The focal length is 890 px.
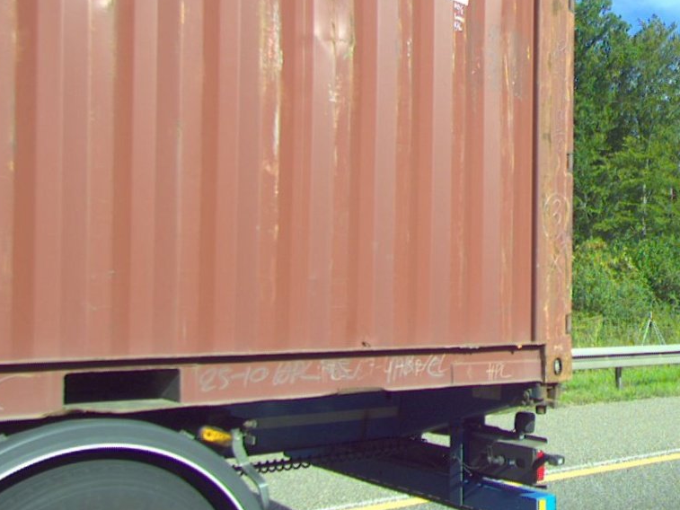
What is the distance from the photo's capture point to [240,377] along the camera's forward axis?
9.98 feet

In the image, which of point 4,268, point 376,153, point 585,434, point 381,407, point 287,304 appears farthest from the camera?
point 585,434

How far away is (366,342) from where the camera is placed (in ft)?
10.8

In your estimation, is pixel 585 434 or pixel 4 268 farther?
pixel 585 434

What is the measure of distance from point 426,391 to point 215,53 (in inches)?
71.7

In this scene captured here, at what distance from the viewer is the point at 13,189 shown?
2.66 metres

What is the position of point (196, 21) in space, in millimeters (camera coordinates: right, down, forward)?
(-449, -715, 2989)

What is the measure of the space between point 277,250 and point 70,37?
2.91ft

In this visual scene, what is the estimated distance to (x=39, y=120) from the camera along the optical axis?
2.71 meters

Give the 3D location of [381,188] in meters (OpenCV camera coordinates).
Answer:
(0.16, -0.24, 3.37)

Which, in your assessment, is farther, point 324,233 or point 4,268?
point 324,233

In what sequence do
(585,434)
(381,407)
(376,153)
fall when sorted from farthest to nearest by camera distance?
(585,434), (381,407), (376,153)

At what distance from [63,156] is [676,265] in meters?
30.4

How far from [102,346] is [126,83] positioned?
0.80 metres

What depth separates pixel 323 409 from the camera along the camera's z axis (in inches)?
172

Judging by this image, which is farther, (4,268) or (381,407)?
(381,407)

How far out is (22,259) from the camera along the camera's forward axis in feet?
8.80

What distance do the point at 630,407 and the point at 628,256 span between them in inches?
712

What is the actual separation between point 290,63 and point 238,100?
236mm

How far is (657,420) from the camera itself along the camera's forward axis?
33.4 feet

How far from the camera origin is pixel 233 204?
3024mm

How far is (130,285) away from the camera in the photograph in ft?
9.57

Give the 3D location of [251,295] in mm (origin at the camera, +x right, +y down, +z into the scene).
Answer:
(-290, 134, 3071)
